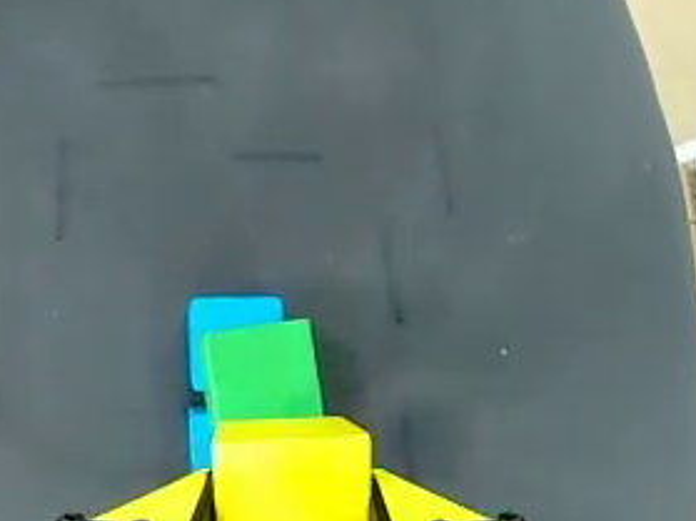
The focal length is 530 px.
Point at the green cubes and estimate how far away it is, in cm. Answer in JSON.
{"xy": [263, 370], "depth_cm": 13.9}
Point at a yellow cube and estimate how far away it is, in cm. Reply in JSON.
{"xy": [290, 499], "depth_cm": 9.7}
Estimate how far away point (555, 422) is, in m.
0.223
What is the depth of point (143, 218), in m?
0.195
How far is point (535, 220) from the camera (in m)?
0.236
